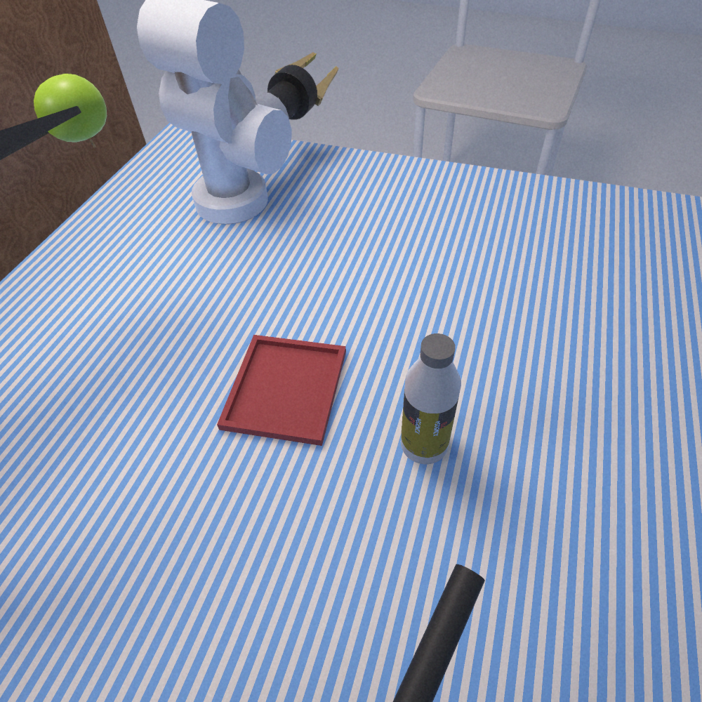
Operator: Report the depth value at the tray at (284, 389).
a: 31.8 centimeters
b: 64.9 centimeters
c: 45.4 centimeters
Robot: b
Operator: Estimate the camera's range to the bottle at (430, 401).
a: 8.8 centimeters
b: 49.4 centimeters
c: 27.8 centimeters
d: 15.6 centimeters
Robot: b
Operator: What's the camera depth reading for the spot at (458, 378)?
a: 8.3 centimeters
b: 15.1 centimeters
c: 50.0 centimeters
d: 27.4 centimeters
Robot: c
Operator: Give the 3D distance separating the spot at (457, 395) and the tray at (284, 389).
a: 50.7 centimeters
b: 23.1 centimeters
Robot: b
